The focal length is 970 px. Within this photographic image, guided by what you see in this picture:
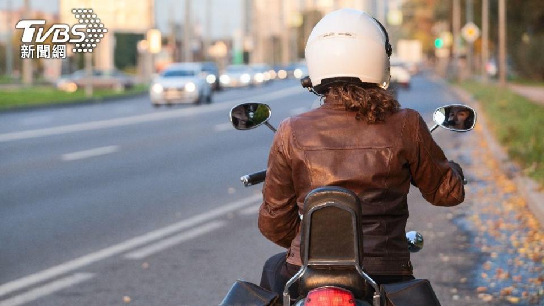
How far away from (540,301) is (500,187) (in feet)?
19.7

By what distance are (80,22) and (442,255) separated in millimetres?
8139

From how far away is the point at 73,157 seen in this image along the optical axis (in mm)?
16547

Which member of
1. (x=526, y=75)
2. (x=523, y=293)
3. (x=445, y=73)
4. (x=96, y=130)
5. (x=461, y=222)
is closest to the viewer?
(x=523, y=293)

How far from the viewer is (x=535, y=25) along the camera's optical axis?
2213 inches

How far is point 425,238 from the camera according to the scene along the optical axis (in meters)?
8.63

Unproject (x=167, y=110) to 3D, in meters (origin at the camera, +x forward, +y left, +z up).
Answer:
(33.19, 3.58, 1.44)

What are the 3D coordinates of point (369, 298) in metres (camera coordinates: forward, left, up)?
(2.81, -0.28, -0.42)

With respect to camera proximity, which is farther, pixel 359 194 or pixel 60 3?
pixel 60 3

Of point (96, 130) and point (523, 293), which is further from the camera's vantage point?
point (96, 130)

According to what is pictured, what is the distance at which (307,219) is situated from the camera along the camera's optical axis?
268 centimetres

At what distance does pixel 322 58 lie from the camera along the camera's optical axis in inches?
129

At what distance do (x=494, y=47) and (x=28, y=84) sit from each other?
35.4 metres

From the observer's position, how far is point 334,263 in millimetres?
2707

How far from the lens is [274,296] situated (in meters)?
2.92

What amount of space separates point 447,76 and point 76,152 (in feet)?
182

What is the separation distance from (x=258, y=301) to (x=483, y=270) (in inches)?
182

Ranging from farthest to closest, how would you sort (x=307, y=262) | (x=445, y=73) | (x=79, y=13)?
(x=445, y=73), (x=79, y=13), (x=307, y=262)

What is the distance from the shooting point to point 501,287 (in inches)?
263

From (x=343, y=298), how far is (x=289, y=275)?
550mm

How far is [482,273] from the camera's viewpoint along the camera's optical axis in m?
7.09

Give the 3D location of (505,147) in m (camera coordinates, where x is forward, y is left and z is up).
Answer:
(15.58, -3.76, 0.10)

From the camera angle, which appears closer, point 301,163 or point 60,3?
point 301,163
